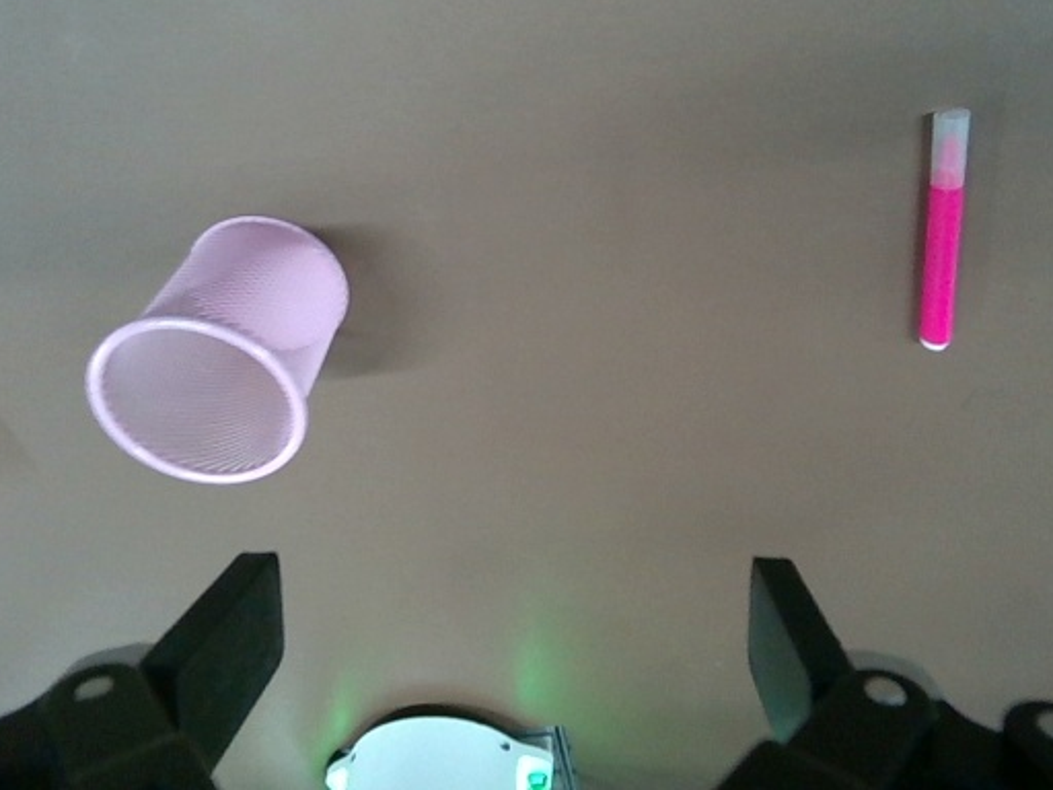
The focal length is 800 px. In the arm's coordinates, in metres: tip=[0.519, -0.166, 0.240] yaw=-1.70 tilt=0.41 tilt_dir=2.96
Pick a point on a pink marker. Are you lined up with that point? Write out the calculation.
Pink marker: pixel (951, 122)
Where the gripper would land: (552, 181)
Error right in the picture ≈ 0.184 m
Error up in the picture ≈ 0.028 m
Picture right, in the arm's axes = (cos(yaw), sin(yaw)) = (cos(-1.70), sin(-1.70)) = (-0.129, -0.992)
Picture up, in the arm's axes = (-sin(yaw), cos(yaw)) = (0.992, -0.129)
Move = error right × picture right + error up × picture up = 0.184 × (-0.129, -0.992) + 0.028 × (0.992, -0.129) = (0.004, -0.186) m
Goal = tip + move = (0.519, -0.166) + (0.004, -0.186) = (0.523, -0.352) m
Distance to move = √(0.004² + (-0.186)²) = 0.186 m
Lined up (within 0.02 m)? 0.186 ≥ 0.02, so no
